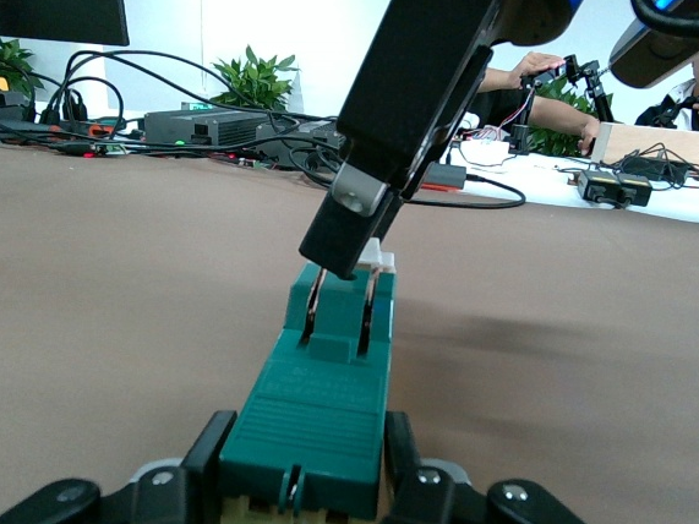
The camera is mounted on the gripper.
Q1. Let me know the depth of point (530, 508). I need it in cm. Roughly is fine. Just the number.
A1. 10

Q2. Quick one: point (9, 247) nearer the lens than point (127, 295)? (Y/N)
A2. N.

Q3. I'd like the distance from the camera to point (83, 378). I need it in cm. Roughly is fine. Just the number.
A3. 20

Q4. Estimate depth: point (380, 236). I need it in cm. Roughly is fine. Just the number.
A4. 23

